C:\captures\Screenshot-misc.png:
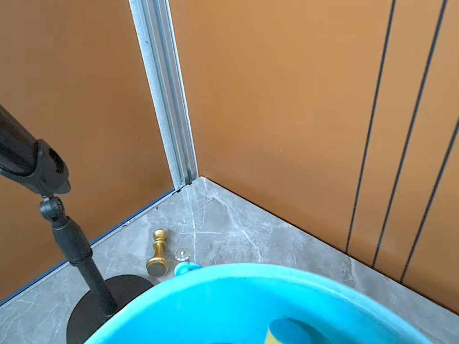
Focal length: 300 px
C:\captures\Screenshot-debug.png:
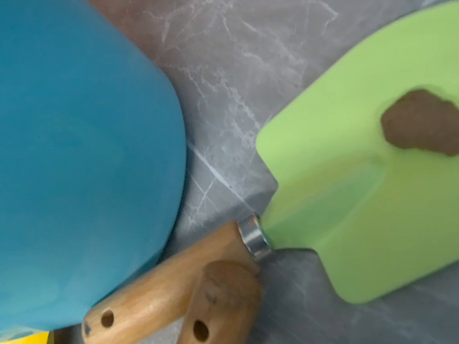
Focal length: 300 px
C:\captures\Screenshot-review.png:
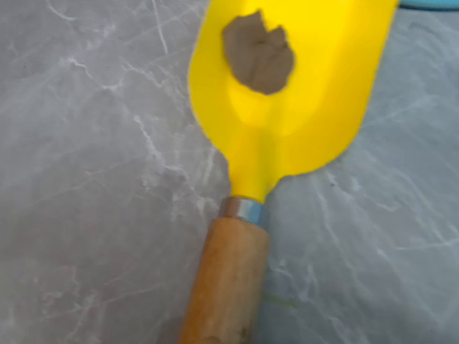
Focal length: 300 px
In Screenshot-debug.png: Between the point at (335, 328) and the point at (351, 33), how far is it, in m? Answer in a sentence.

It comes to 0.11m.

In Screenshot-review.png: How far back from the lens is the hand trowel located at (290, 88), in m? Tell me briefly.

Around 0.13m.

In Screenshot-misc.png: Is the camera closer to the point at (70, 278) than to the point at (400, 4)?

No

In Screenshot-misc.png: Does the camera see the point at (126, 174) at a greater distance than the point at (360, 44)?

Yes

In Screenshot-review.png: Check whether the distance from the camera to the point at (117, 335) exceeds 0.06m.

Yes

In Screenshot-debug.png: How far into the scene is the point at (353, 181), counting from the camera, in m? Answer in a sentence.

I'd say 0.10m.

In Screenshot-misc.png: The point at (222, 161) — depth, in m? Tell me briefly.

Maybe 0.55m.

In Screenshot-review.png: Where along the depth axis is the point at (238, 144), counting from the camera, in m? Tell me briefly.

Maybe 0.12m.

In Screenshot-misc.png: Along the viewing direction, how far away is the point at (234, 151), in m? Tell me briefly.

Depth: 0.51m.

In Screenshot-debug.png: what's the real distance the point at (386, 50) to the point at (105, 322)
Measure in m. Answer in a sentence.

That's roughly 0.15m.

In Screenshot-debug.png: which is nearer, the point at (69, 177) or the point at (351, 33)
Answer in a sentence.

I'd say the point at (69, 177).

